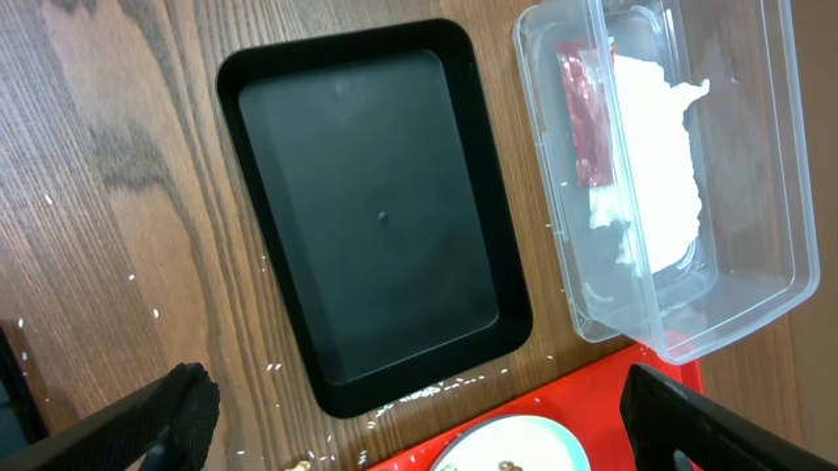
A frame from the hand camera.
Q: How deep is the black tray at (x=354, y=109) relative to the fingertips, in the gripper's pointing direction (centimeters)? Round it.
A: Approx. 28 centimeters.
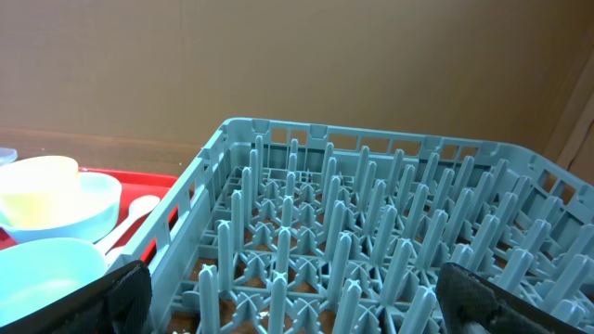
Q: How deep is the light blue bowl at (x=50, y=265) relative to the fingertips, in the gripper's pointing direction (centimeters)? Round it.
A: Approx. 14 centimeters.
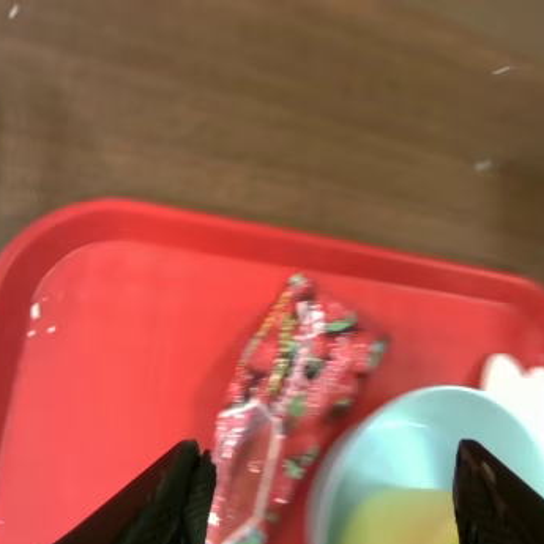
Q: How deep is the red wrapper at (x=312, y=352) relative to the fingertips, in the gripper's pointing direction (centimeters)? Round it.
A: Approx. 13 centimeters.
